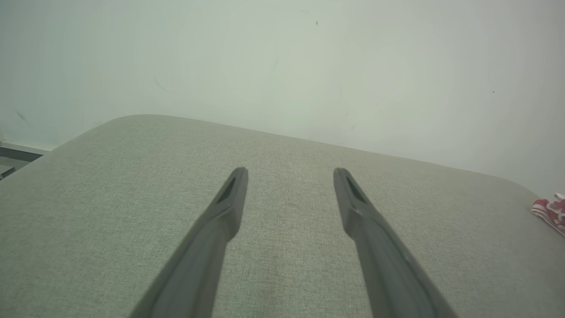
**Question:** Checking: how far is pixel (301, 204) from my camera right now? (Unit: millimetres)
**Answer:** 281 millimetres.

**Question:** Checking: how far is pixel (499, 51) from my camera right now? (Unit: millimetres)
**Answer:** 558 millimetres.

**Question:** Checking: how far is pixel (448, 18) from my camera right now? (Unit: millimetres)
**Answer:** 521 millimetres.

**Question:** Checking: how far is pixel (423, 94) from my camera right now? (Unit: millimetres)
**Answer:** 620 millimetres.

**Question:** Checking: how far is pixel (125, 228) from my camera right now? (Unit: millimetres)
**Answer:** 209 millimetres.

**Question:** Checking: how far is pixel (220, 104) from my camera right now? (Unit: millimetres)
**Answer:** 625 millimetres.

